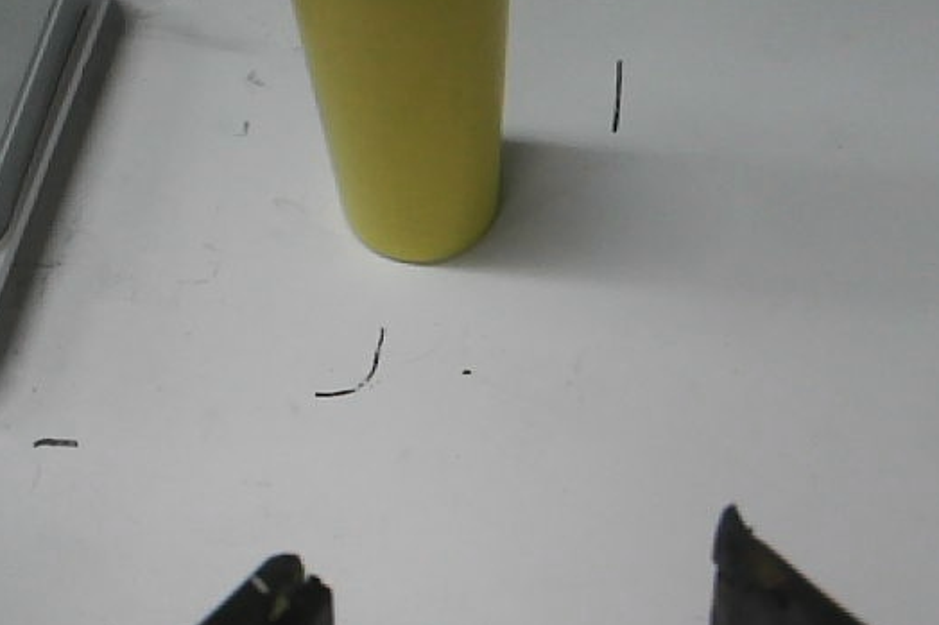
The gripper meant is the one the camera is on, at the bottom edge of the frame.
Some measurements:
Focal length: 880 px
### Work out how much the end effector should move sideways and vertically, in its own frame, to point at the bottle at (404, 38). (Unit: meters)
It's 0.030 m left and 0.071 m up.

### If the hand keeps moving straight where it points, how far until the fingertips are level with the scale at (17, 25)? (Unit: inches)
10.4 in or so.

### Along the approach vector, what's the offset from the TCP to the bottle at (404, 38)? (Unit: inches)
That'd be 6.2 in.

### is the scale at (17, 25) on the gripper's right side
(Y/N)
N

